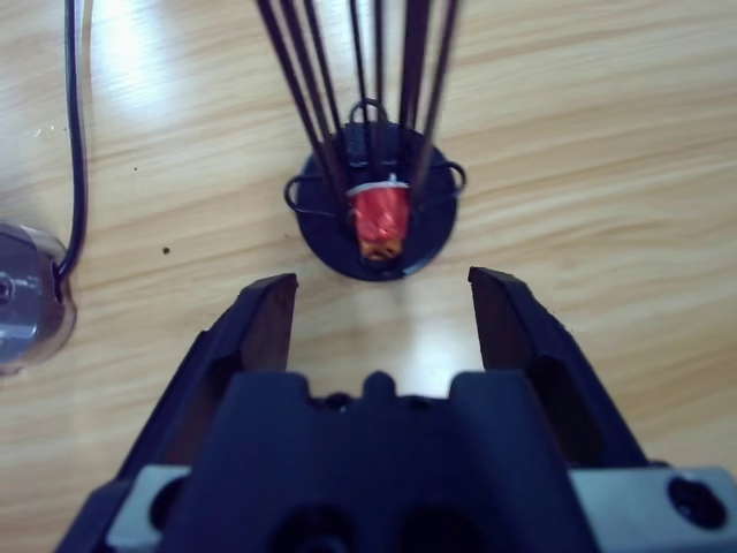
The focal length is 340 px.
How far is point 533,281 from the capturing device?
0.23 metres

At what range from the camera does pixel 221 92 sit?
0.807 ft

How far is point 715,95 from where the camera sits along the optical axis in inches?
9.65

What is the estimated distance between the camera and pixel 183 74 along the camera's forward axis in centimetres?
24.7

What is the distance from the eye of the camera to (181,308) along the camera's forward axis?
229 millimetres

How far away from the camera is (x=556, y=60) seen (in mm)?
248

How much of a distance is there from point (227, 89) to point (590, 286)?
0.951 feet

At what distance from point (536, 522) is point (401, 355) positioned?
0.19 m

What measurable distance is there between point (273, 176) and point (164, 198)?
7.7cm

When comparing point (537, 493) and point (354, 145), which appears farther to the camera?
point (354, 145)

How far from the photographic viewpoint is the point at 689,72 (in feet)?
0.81

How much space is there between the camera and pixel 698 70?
0.811ft

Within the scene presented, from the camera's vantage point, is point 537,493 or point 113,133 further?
point 113,133

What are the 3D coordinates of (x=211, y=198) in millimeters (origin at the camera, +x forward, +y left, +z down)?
(237, 116, -66)

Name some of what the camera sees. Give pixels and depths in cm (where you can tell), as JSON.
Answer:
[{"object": "black cable", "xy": [76, 139]}, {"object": "red capsule", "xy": [380, 219], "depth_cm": 18.1}, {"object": "black wire holder", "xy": [328, 247]}]

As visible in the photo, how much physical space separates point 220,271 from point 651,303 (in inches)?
11.47

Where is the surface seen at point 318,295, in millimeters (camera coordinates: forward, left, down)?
(230, 40, 1)
